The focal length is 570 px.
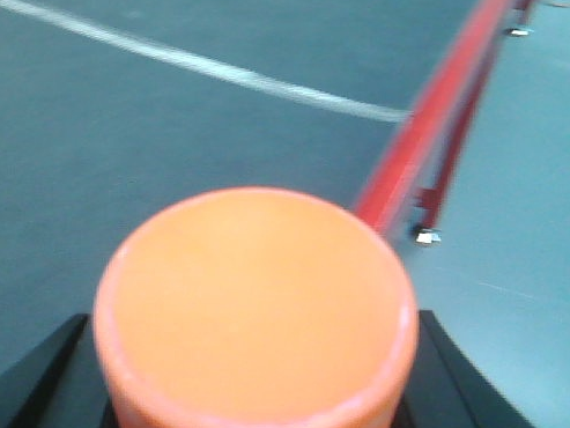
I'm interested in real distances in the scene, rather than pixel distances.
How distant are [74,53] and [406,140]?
44.3 cm

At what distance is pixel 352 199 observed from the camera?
1.772ft

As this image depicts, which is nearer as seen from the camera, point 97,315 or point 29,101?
point 97,315

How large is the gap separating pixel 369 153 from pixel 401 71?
0.183 metres

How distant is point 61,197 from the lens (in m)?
0.520

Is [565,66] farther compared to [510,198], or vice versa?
[565,66]

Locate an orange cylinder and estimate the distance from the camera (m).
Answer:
(254,304), 0.088 m

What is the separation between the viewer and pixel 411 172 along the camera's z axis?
58.4 centimetres

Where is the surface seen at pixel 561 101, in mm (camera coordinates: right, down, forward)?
(1179, -486, 2542)

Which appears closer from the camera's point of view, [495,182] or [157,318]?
[157,318]

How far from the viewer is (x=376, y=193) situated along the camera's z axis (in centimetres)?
54.4

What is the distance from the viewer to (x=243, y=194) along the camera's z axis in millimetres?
106

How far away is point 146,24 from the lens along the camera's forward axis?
792 millimetres

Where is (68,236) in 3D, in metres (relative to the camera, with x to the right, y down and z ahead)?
(-0.185, 0.020, 0.481)

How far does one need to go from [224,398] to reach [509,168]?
2316 millimetres

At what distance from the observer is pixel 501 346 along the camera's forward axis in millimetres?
1686

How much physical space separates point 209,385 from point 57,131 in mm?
585

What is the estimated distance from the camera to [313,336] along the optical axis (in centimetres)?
8.5
